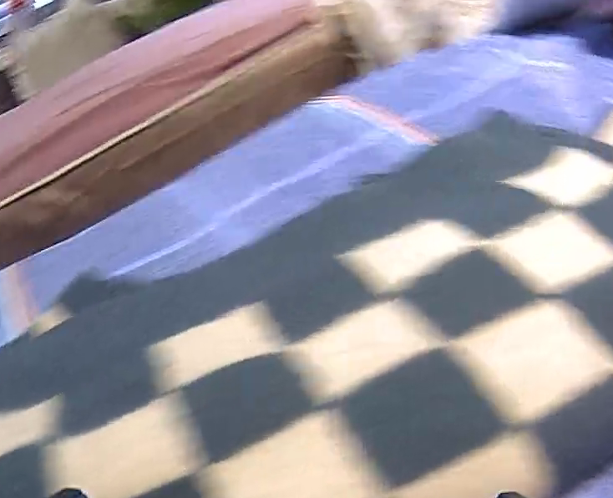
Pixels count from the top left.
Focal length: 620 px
measured depth of the surface at x=98, y=16: 2.005 metres
depth to the surface at x=255, y=355: 0.260 metres
camera depth of the surface at x=446, y=270: 0.285 metres
farther-by the surface at x=398, y=177 vs the surface at x=458, y=490: 0.205 metres
the surface at x=446, y=270 distance from the surface at x=398, y=177: 0.121 metres
